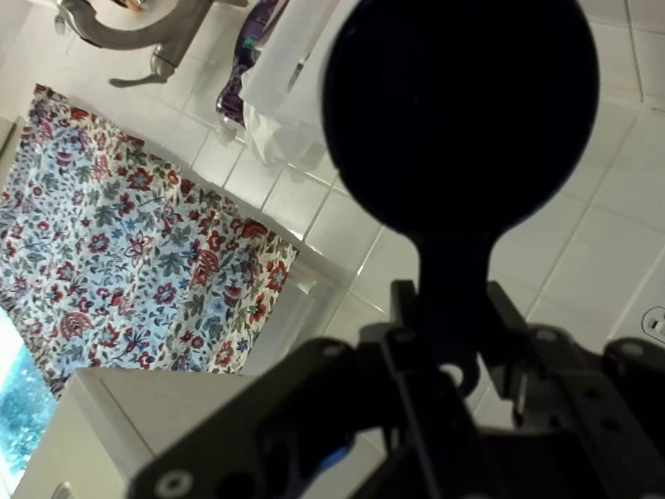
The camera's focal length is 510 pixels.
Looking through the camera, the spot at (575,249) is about 21.1 inches away.
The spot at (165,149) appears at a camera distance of 39.9 inches.
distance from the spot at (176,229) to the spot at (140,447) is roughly 18.5 inches
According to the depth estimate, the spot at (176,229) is 31.7 inches from the camera.
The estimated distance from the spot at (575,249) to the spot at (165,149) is 30.8 inches.
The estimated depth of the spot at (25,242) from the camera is 45.5 inches.
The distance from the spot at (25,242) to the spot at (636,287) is 46.6 inches.
